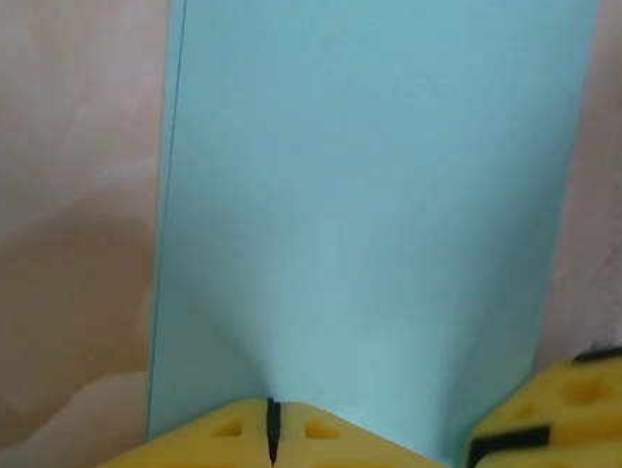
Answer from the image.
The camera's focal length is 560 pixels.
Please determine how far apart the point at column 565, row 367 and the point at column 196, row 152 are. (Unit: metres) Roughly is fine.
0.10 metres.
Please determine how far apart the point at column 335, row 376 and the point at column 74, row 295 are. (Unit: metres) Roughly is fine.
0.05 metres.
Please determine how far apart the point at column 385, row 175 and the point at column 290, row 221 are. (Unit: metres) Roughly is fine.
0.02 metres.
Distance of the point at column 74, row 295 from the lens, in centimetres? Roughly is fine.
7 centimetres.
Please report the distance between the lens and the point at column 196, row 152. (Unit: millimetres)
77 millimetres.
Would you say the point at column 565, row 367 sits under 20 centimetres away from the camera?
Yes.
